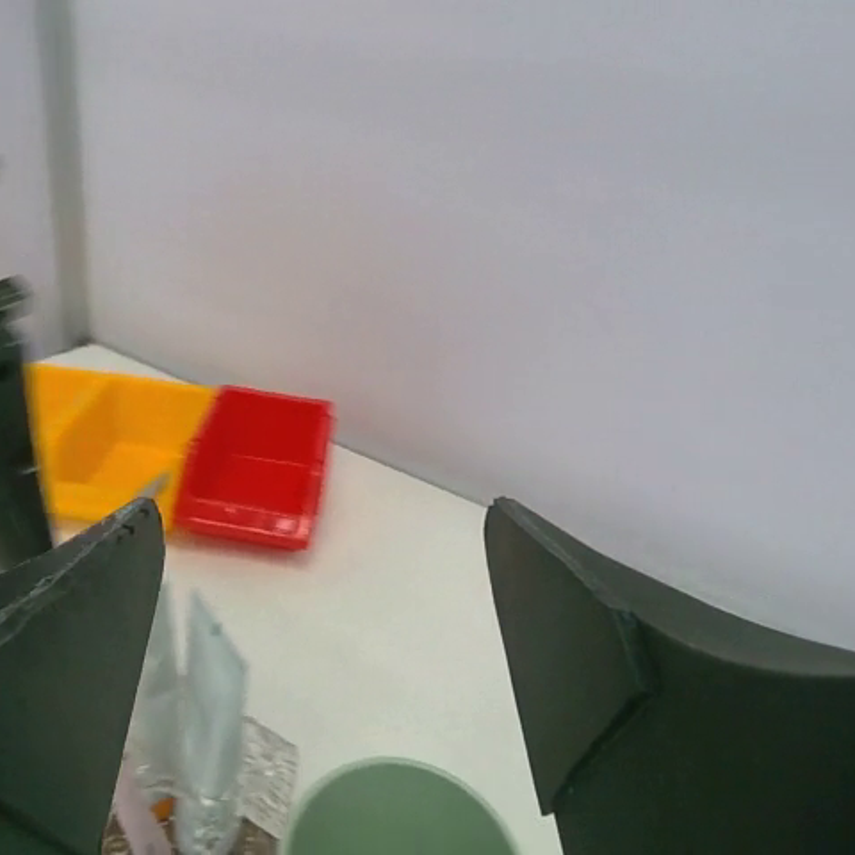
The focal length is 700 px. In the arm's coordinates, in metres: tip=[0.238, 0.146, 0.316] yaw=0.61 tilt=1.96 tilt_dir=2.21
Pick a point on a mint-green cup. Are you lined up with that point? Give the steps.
Mint-green cup: pixel (383, 806)
Spot straight below the gripper: below the image
Error right in the image ≈ 0.039 m
Error up in the image ≈ 0.053 m
Image right, in the arm's axes = (cos(yaw), sin(yaw)) = (cos(0.61), sin(0.61)) = (0.820, 0.573)
Image up, in the arm's axes = (-sin(yaw), cos(yaw)) = (-0.573, 0.820)
Move = error right × image right + error up × image up = 0.039 × (0.820, 0.573) + 0.053 × (-0.573, 0.820) = (0.002, 0.066) m
Target = tip + move = (0.238, 0.146) + (0.002, 0.066) = (0.240, 0.212) m
Length of the move = √(0.002² + 0.066²) = 0.066 m
Lined up (within 0.02 m)? 0.066 ≥ 0.02, so no
